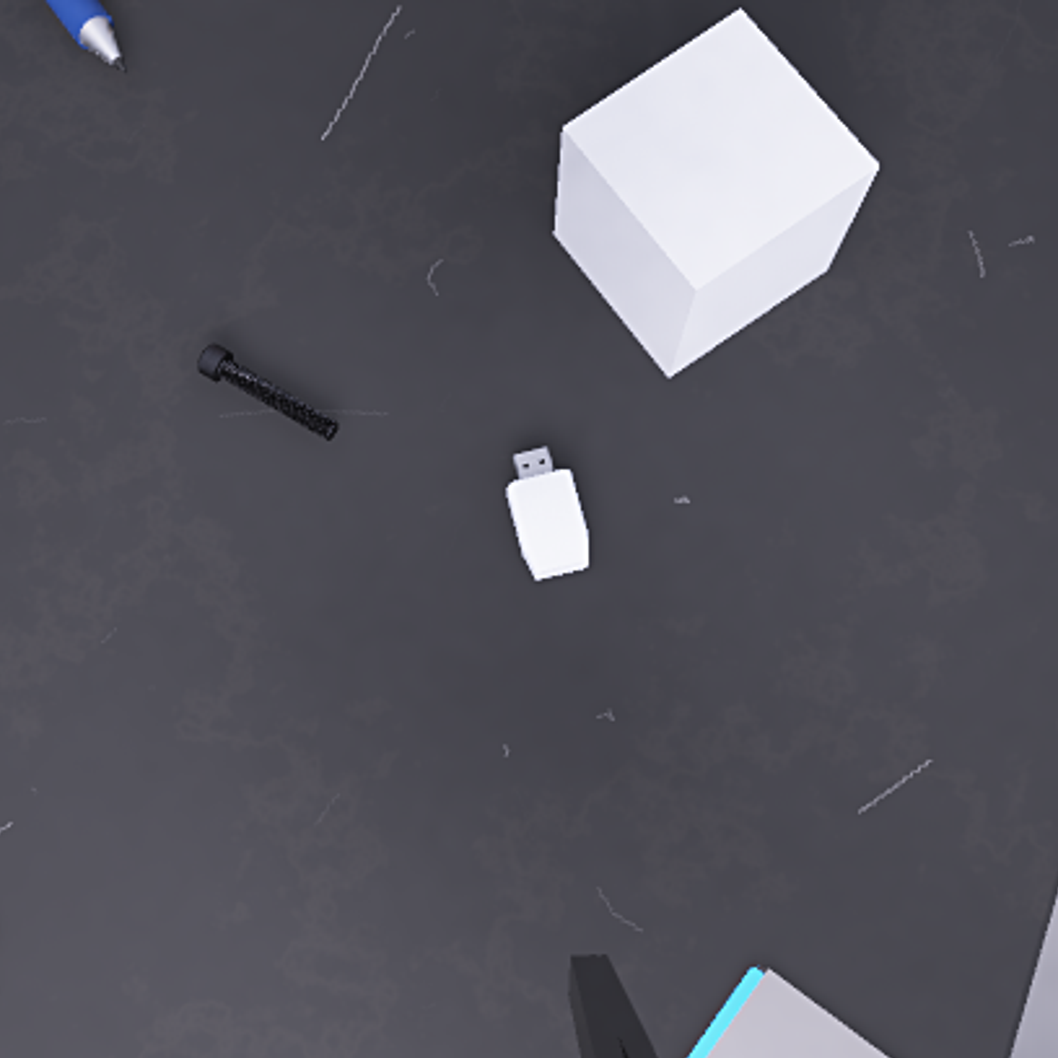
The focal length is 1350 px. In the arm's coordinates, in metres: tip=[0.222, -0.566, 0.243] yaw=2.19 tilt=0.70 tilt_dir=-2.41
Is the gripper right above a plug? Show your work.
Plug: pixel (548, 514)
Going straight down, the gripper lands at: (400, 942)
Error right in the picture ≈ 0.036 m
Error up in the picture ≈ 0.090 m
Picture right, in the arm's axes = (cos(yaw), sin(yaw)) = (cos(2.19), sin(2.19)) = (-0.580, 0.814)
Picture up, in the arm's axes = (-sin(yaw), cos(yaw)) = (-0.814, -0.580)
Move = error right · picture right + error up · picture up = 0.036 · (-0.580, 0.814) + 0.090 · (-0.814, -0.580) = (-0.094, -0.023) m
New position = tip + move = (0.222, -0.566) + (-0.094, -0.023) = (0.128, -0.589) m
Distance to move = √((-0.094)² + (-0.023)²) = 0.097 m
Lined up (within 0.02 m)? 0.097 ≥ 0.02, so no
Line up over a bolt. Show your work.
Bolt: pixel (265, 392)
Going straight down, the gripper lands at: (400, 942)
Error right in the picture ≈ -0.026 m
Error up in the picture ≈ 0.124 m
Picture right, in the arm's axes = (cos(yaw), sin(yaw)) = (cos(2.19), sin(2.19)) = (-0.580, 0.814)
Picture up, in the arm's axes = (-sin(yaw), cos(yaw)) = (-0.814, -0.580)
Move = error right · picture right + error up · picture up = -0.026 · (-0.580, 0.814) + 0.124 · (-0.814, -0.580) = (-0.086, -0.093) m
New position = tip + move = (0.222, -0.566) + (-0.086, -0.093) = (0.136, -0.659) m
Distance to move = √((-0.086)² + (-0.093)²) = 0.127 m
Lined up already (within 0.02 m)? 0.127 ≥ 0.02, so no
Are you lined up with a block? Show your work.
Block: pixel (706, 190)
Going straight down, the gripper lands at: (400, 942)
Error right in the picture ≈ 0.070 m
Error up in the picture ≈ 0.144 m
Picture right, in the arm's axes = (cos(yaw), sin(yaw)) = (cos(2.19), sin(2.19)) = (-0.580, 0.814)
Picture up, in the arm's axes = (-sin(yaw), cos(yaw)) = (-0.814, -0.580)
Move = error right · picture right + error up · picture up = 0.070 · (-0.580, 0.814) + 0.144 · (-0.814, -0.580) = (-0.158, -0.027) m
New position = tip + move = (0.222, -0.566) + (-0.158, -0.027) = (0.064, -0.593) m
Distance to move = √((-0.158)² + (-0.027)²) = 0.160 m
Lined up (within 0.02 m)? 0.160 ≥ 0.02, so no
